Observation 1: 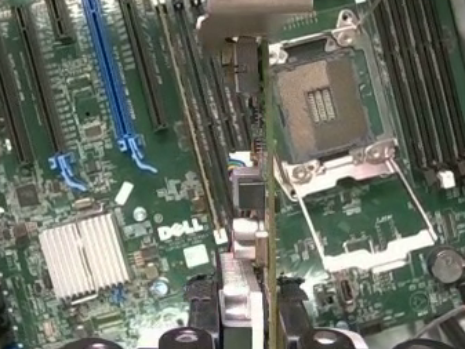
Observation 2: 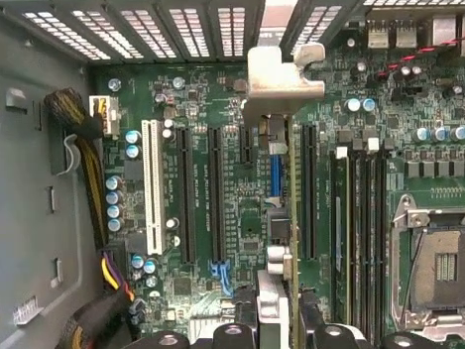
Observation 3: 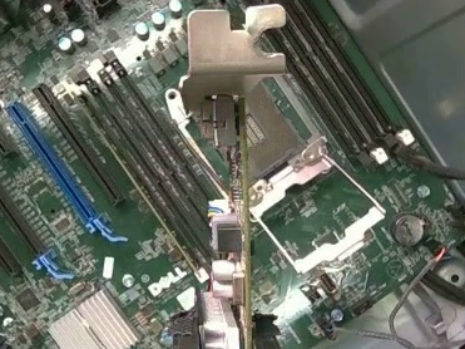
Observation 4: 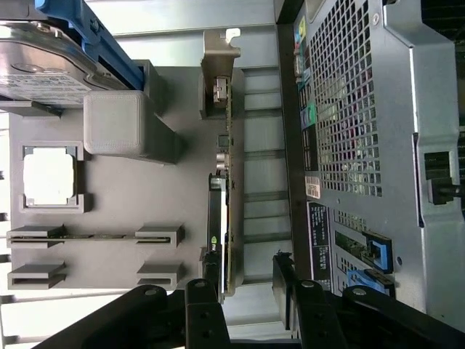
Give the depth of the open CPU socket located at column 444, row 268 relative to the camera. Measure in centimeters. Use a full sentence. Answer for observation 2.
Relative to the camera, the open CPU socket located at column 444, row 268 sits at a depth of 26.1 centimetres.
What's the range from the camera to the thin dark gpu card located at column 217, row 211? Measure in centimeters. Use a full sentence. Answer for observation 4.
The distance from the camera to the thin dark gpu card located at column 217, row 211 is 19.3 centimetres.
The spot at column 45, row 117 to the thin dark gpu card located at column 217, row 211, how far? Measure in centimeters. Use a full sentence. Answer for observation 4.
From the spot at column 45, row 117 to the thin dark gpu card located at column 217, row 211 it is 19.2 centimetres.
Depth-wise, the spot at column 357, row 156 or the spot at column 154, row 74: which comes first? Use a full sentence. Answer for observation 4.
Checking the spot at column 357, row 156 against the spot at column 154, row 74, the one with less depth is the spot at column 357, row 156.
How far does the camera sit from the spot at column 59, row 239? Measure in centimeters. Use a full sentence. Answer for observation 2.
Judging by eye, the spot at column 59, row 239 is 21.4 centimetres from the camera.
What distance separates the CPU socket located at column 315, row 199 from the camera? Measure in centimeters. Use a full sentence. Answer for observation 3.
Seen from the camera, the CPU socket located at column 315, row 199 lies at a depth of 33.1 centimetres.
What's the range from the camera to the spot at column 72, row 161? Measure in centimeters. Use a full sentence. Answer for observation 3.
Along the camera's viewing axis, the spot at column 72, row 161 is 31.2 centimetres out.
